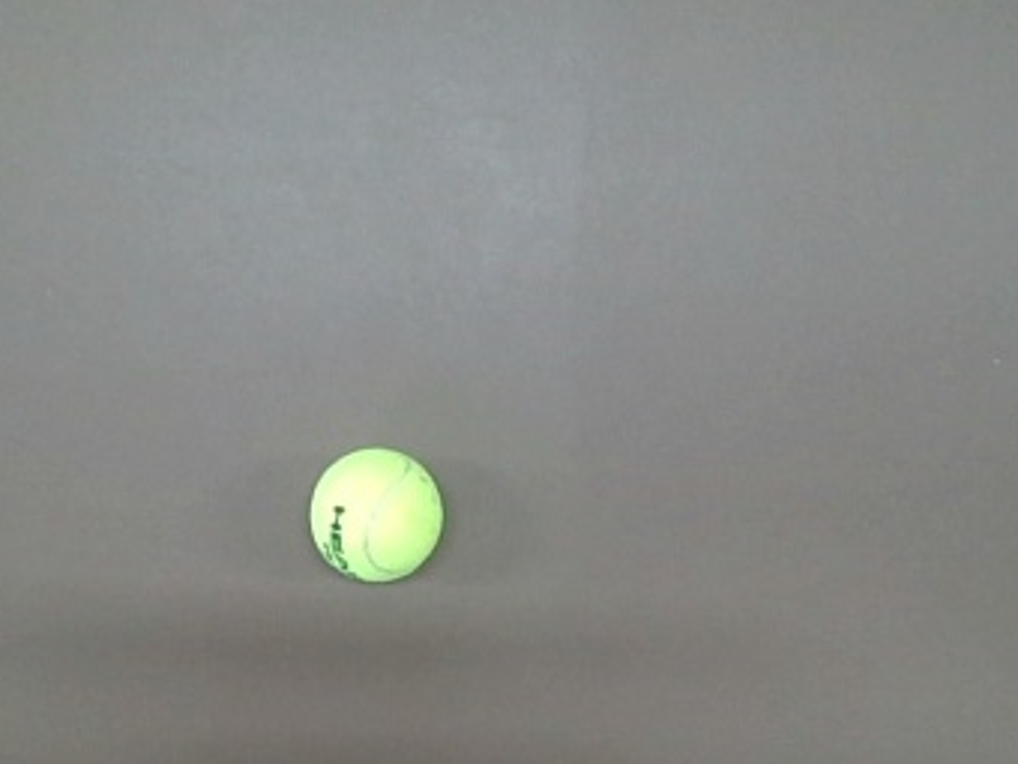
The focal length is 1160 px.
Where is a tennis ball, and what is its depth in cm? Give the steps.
Location: (372, 504)
Edge pixels: (377, 447), (377, 579)
Apparent span = 579 - 447 = 132 px
Physical span ≈ 6.5 cm
Distance from the camera = focal length × physical span / apparent span = 1160 × 6.5 / 132 = 57.1 cm
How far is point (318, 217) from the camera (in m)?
0.59
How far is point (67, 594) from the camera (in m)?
0.62
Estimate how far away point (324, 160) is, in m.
0.59
